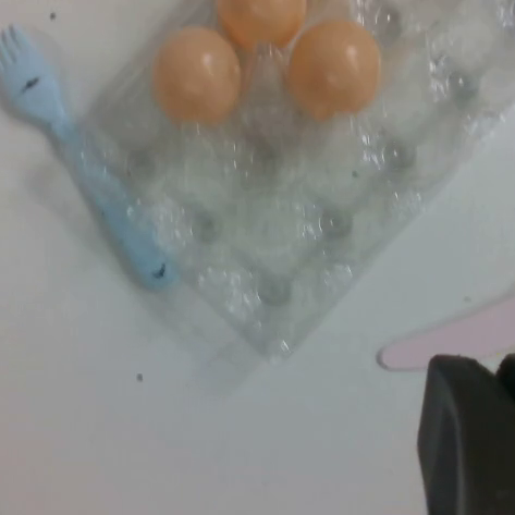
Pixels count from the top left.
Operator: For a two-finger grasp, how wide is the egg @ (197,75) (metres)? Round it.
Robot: 0.04 m
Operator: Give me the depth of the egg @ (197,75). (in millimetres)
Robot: 327 mm
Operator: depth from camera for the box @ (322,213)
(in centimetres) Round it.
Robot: 36 cm
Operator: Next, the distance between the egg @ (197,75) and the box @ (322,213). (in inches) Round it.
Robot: 4 in
